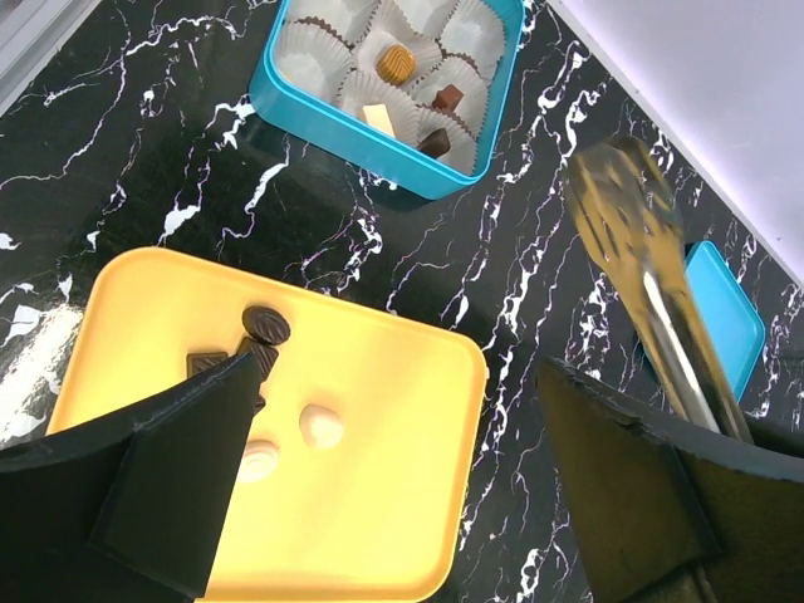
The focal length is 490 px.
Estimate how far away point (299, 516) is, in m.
0.363
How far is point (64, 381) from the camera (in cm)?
28.9
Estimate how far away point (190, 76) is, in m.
0.343
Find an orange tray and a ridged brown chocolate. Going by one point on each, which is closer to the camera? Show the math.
Orange tray: at (353, 521), depth ≈ 38.2 cm
Ridged brown chocolate: at (266, 325), depth ≈ 34.5 cm
Depths: 34.5 < 38.2
Closer to the camera: ridged brown chocolate
